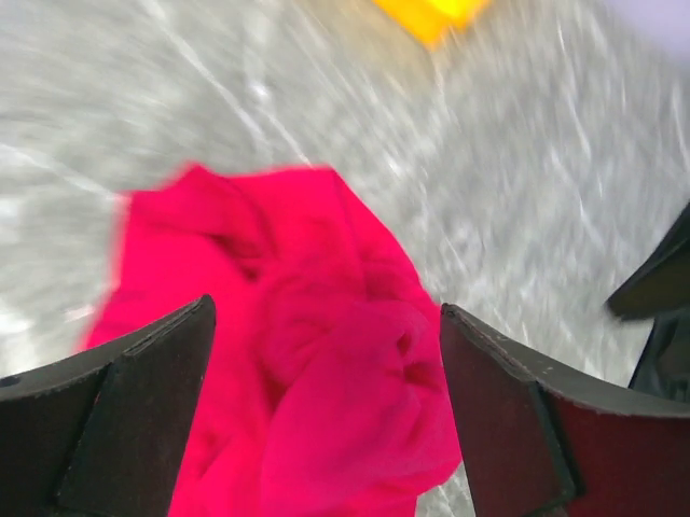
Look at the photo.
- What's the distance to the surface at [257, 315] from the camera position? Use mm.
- 300 millimeters or so.
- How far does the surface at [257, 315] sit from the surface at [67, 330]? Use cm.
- Approximately 14 centimeters.
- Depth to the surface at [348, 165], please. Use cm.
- It's roughly 38 centimeters from the lens.
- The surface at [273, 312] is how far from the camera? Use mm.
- Maybe 300 millimeters.
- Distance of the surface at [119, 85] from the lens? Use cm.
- Approximately 35 centimeters.
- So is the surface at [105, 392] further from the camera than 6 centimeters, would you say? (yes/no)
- Yes.
